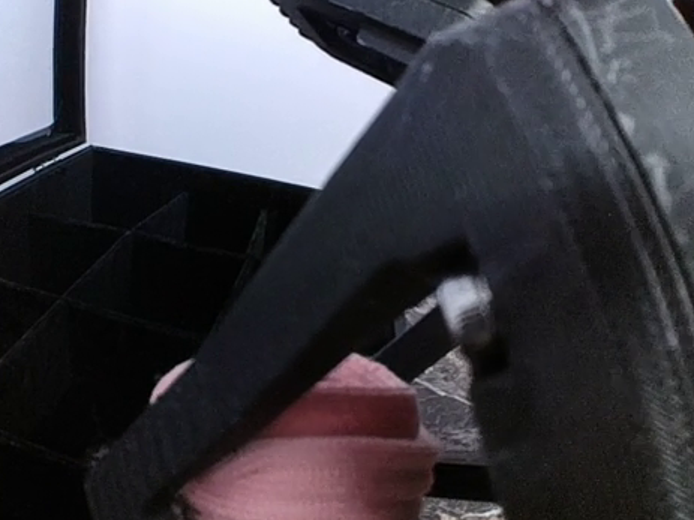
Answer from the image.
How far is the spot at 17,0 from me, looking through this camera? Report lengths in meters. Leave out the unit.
0.324
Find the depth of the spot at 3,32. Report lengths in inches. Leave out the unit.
13.0
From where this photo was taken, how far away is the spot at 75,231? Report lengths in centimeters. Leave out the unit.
27.0
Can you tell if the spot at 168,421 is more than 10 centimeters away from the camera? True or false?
False
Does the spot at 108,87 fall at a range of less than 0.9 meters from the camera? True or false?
True
